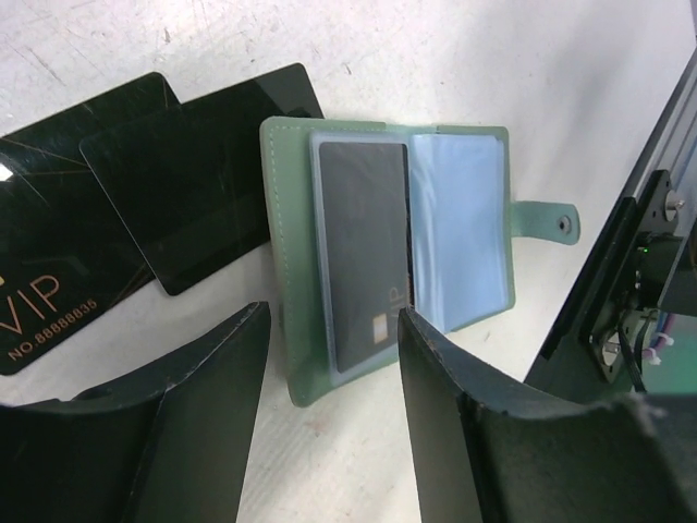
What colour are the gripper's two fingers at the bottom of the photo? Black
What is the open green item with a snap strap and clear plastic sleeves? Wallet
Of the two, pixel (107, 192) and the sage-green folding card holder at (457, 229), which one is farther back? Answer in JSON. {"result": "sage-green folding card holder at (457, 229)"}
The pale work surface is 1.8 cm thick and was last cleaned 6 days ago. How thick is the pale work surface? The pale work surface is 1.8 cm thick.
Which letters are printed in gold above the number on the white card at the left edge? The letters are VIP, but the card is black, not white.
